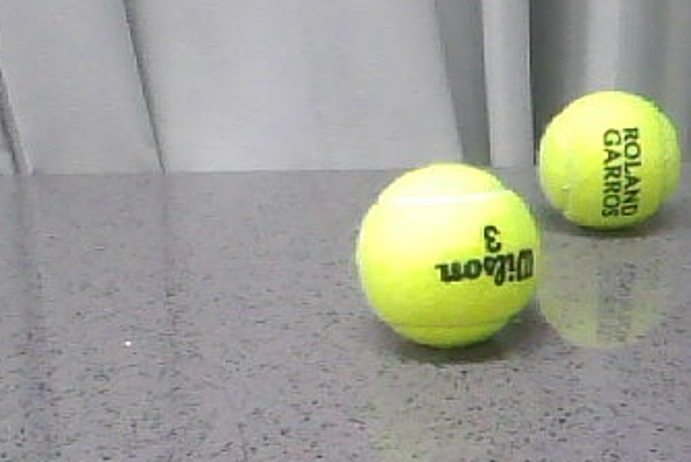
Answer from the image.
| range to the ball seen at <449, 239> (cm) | 34.7 |
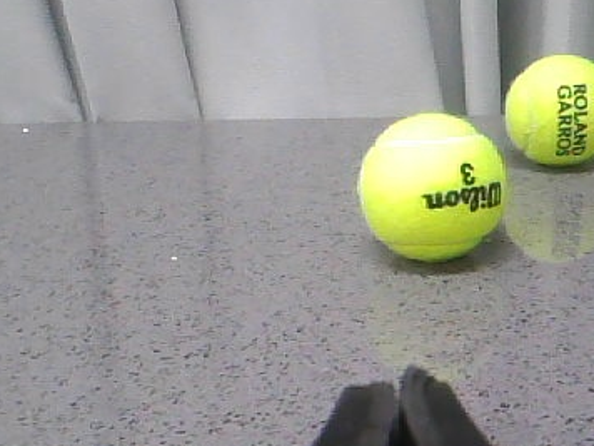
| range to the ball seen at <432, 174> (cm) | 34.6 |
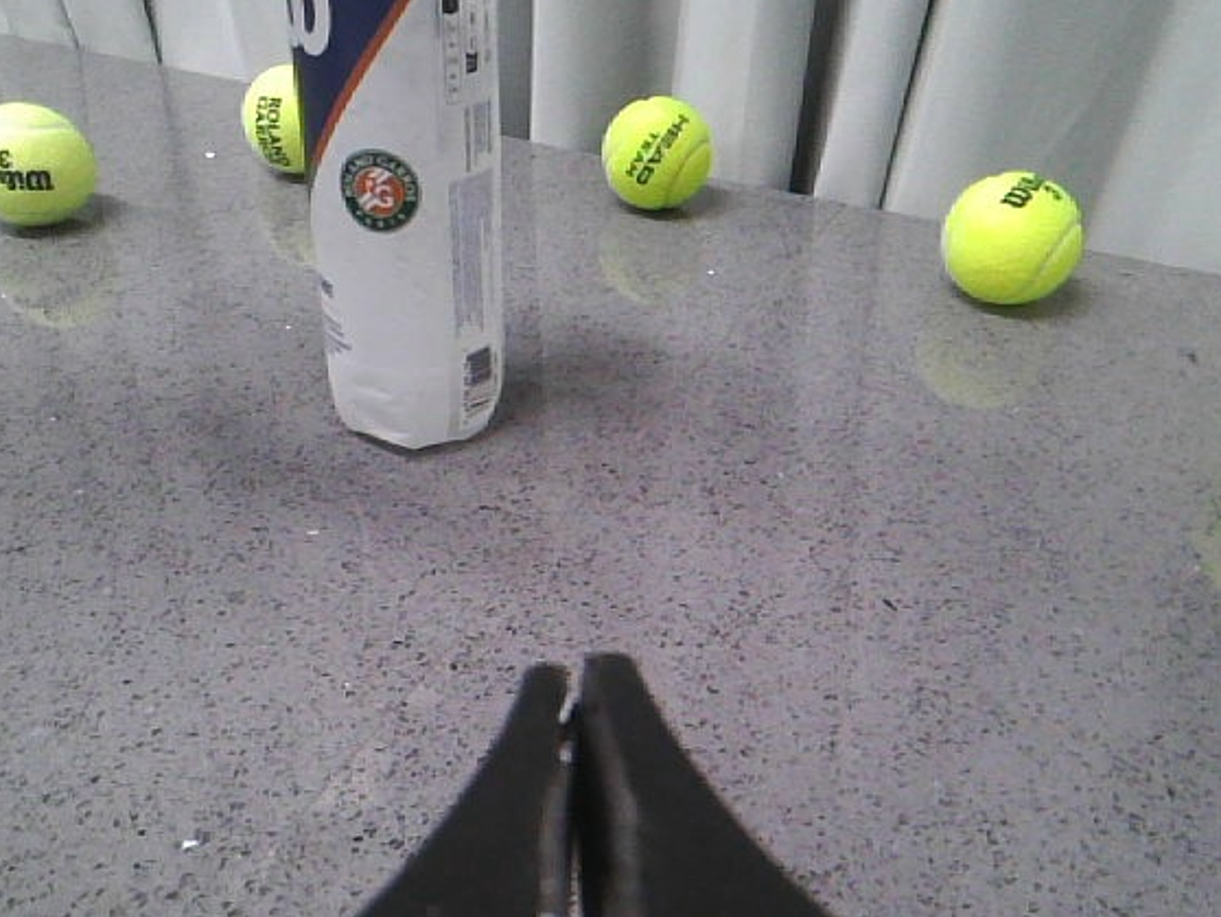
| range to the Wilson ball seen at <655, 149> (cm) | 63.2 |
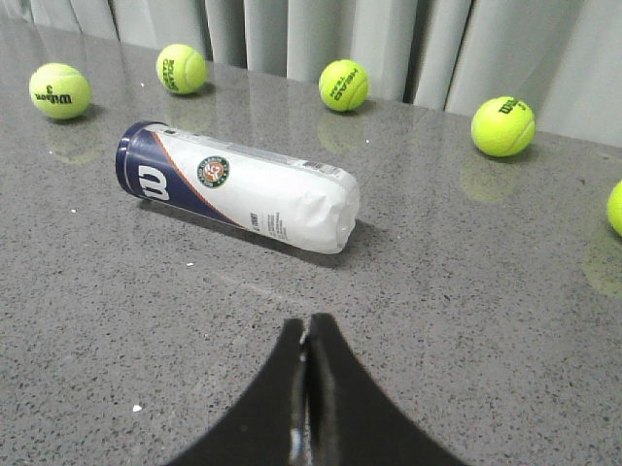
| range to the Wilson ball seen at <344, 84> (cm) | 62.3 |
